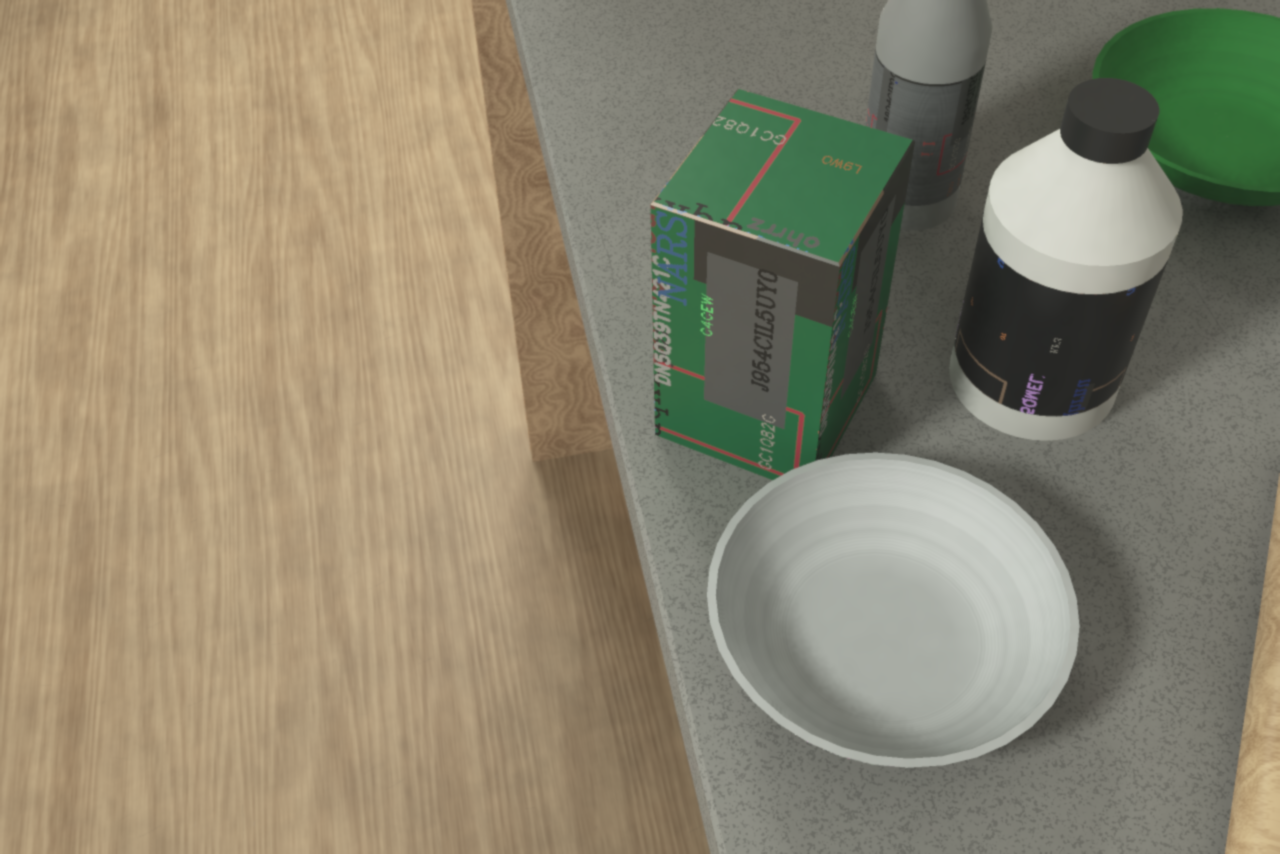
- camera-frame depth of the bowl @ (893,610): 0.498 m
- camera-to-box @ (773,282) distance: 0.461 m
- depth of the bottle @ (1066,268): 0.481 m
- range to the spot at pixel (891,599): 0.501 m
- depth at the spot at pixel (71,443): 1.490 m
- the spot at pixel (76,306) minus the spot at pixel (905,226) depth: 0.993 m
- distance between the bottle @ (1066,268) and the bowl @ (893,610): 0.135 m
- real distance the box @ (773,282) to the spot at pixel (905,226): 0.190 m
